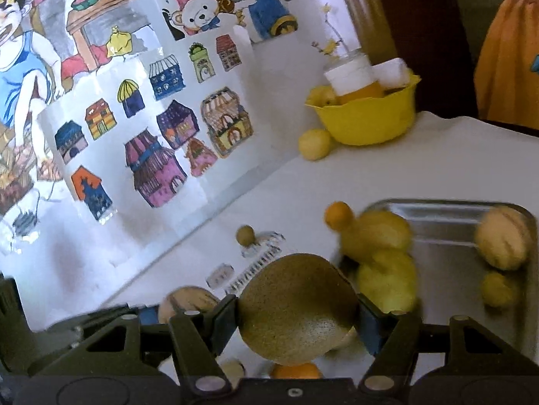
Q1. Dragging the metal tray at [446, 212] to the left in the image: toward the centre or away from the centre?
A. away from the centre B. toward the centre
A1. B

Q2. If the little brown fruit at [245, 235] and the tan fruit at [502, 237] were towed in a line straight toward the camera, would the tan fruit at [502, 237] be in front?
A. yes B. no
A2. A

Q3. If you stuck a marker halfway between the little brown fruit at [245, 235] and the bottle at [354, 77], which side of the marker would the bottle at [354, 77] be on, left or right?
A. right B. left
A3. A

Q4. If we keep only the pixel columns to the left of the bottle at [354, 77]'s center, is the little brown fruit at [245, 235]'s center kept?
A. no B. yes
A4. B

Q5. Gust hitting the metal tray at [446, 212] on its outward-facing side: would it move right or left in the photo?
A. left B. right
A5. A

